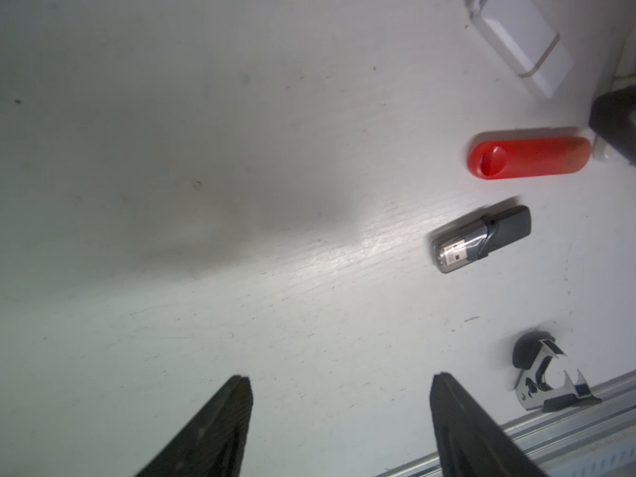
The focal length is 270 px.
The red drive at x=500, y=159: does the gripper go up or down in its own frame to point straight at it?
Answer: Up.
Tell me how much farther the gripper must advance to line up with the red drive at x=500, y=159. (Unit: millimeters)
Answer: 67 millimeters.
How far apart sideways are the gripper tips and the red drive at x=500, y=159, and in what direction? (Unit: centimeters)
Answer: 7.4 centimeters right.
